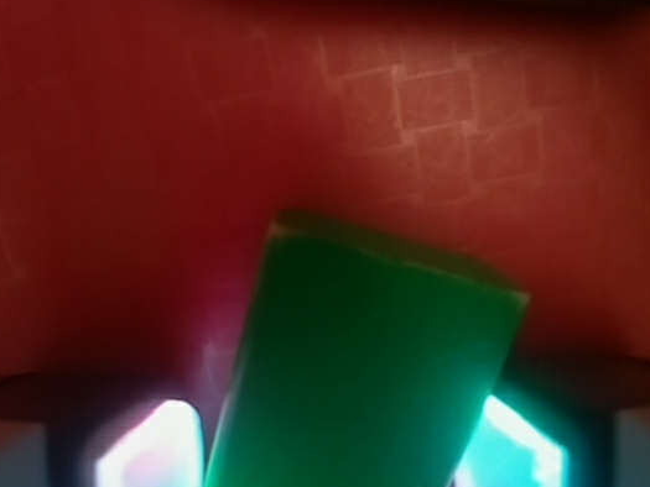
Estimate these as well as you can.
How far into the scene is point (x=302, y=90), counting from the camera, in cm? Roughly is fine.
6 centimeters

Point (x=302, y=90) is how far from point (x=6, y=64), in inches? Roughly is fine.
2 inches

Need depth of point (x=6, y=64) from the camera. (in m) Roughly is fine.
0.06 meters

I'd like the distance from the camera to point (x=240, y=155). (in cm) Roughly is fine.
6 centimeters

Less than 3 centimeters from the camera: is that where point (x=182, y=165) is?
No

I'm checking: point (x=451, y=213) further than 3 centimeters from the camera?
Yes

